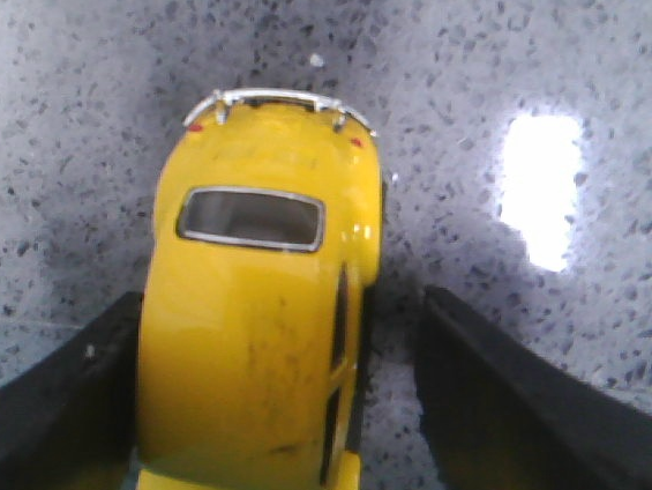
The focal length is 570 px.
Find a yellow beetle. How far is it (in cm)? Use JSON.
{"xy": [268, 209], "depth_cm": 9.1}
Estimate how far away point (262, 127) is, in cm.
10.1
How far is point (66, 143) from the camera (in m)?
0.13
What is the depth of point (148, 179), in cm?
12.9
